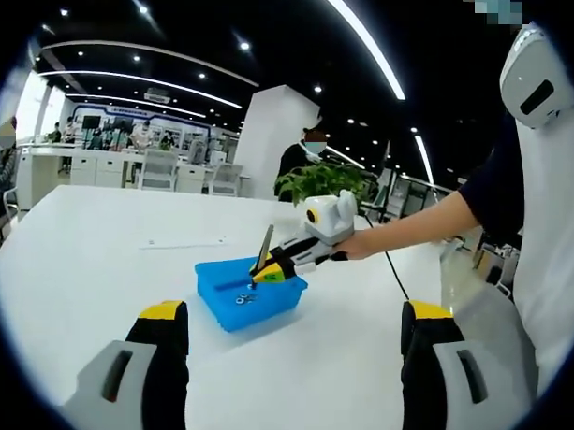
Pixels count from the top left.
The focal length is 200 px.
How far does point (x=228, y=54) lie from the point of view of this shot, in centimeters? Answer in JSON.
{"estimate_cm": 251.5}

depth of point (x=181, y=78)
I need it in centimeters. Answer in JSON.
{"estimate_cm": 342.5}

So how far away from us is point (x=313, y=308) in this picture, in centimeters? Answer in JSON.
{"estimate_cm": 34.6}

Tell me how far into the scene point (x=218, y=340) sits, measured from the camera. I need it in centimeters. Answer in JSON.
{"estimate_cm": 21.6}

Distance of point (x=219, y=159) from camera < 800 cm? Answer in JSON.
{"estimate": true}

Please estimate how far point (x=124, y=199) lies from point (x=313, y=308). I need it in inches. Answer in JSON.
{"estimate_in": 30.7}

